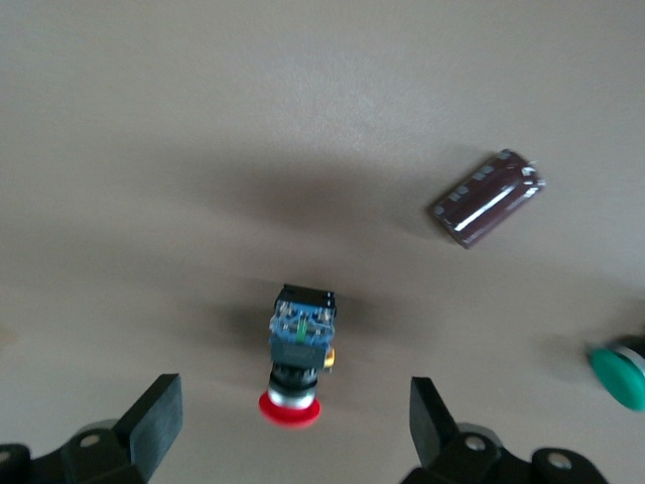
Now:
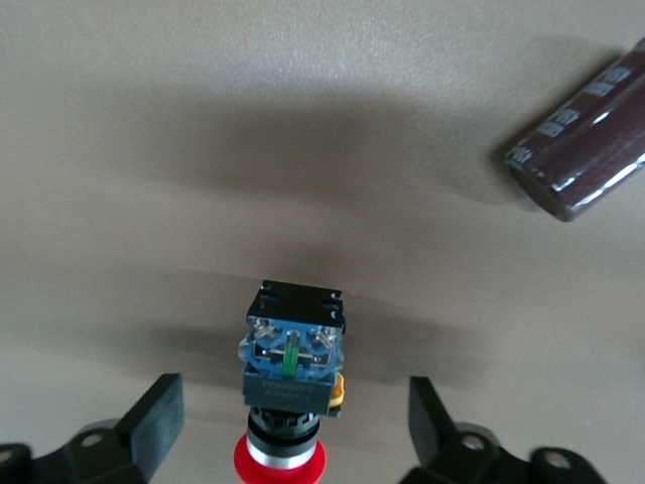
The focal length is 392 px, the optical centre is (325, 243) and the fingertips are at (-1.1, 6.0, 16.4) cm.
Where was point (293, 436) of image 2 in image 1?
[301, 384]
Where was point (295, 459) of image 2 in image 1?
[302, 400]
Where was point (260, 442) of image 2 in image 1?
[279, 387]
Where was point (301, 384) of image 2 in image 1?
[307, 347]
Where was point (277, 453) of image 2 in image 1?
[290, 395]
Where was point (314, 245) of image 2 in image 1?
[316, 260]
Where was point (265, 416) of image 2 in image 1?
[283, 370]
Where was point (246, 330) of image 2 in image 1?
[274, 310]
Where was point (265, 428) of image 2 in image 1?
[282, 378]
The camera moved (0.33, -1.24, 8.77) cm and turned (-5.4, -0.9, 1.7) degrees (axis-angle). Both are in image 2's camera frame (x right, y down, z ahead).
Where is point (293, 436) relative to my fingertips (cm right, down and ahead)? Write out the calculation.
Same point in image 1: (301, 384)
Lens distortion: small
Without the rotation = (301, 384) rotated by (5.4, 0.9, -1.7) degrees = (311, 344)
Disparity in y = 344 - 436 = -92 px
Pixels from centre = 344 - 243 = 101 px
Depth = (focal length * move down - pixels from centre * move ahead) / disparity = (392 * (-1.24) - 101 * 8.77) / (-92) = (-486.08 - 885.77) / (-92) = -1371.85 / (-92) = 14.9 cm
Right of the camera = (x - centre x) * depth / focal length = (293 - 325) * 14.9 / 392 = -1.2 cm
Down from the camera = (y - centre y) * depth / focal length = (436 - 243) * 14.9 / 392 = 7.3 cm
Offset = (right, down, depth) - fingertips = (-1.2, 7.3, 14.9) - (-1.1, 6.0, 16.4) = (-0.1, 1.3, -1.5) cm
If I closed now, would that point be between the fingertips? maybe
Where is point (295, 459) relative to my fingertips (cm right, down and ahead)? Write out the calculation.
Same point in image 1: (302, 400)
Lens distortion: small
Without the rotation = (302, 400) rotated by (5.4, 0.9, -1.7) degrees = (313, 359)
Disparity in y = 359 - 459 = -100 px
Pixels from centre = 359 - 243 = 116 px
Depth = (focal length * move down - pixels from centre * move ahead) / disparity = (392 * (-1.24) - 116 * 8.77) / (-100) = (-486.08 - 1017.32) / (-100) = -1503.4 / (-100) = 15.0 cm
Right of the camera = (x - centre x) * depth / focal length = (295 - 325) * 15.0 / 392 = -1.1 cm
Down from the camera = (y - centre y) * depth / focal length = (459 - 243) * 15.0 / 392 = 8.3 cm
Offset = (right, down, depth) - fingertips = (-1.1, 8.3, 15.0) - (-1.1, 6.0, 16.4) = (0.0, 2.3, -1.4) cm
If I closed now, would that point be between the fingertips? no
